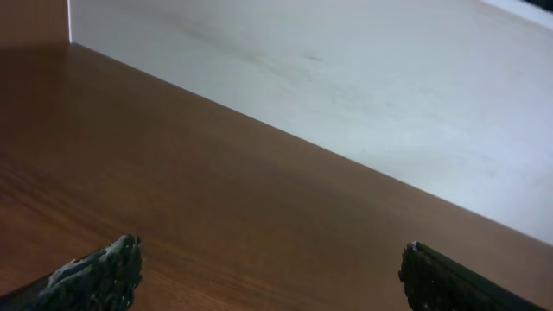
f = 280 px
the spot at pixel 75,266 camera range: 71 mm
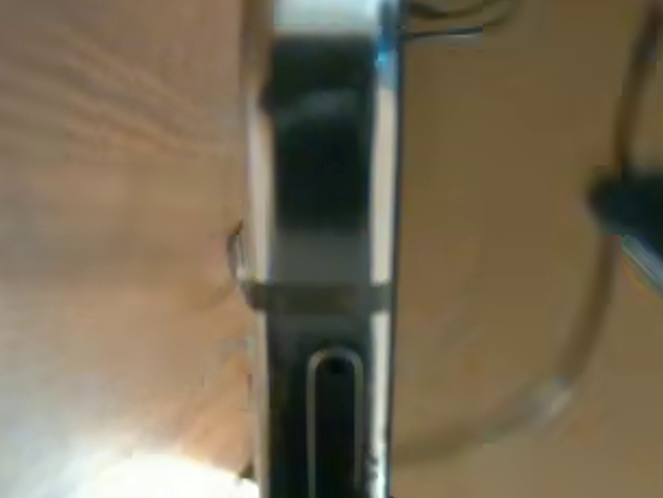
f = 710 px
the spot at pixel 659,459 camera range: 808 mm
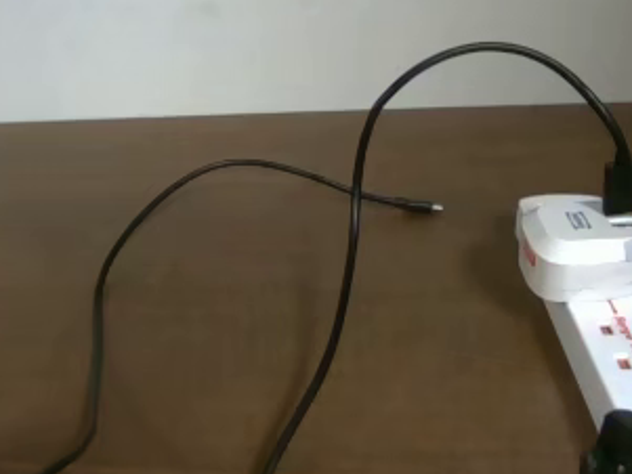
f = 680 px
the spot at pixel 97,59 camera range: 592 mm
